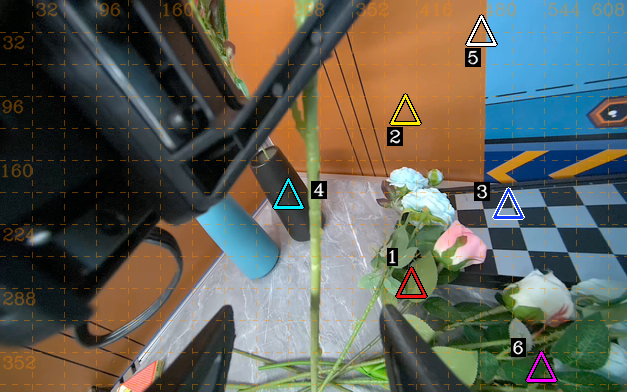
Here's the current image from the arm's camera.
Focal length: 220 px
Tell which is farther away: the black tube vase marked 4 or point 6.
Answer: the black tube vase marked 4
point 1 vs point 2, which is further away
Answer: point 2
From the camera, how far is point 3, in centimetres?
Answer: approximately 34.1 cm
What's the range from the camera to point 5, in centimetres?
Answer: approximately 30.8 cm
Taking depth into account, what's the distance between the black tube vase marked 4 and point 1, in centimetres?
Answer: approximately 26.0 cm
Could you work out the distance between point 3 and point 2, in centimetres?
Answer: approximately 23.0 cm
